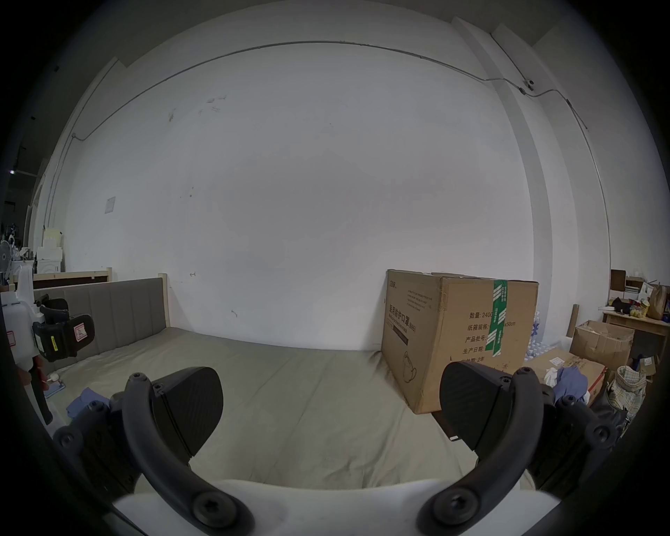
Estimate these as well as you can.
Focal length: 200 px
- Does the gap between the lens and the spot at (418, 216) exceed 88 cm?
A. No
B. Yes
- B.
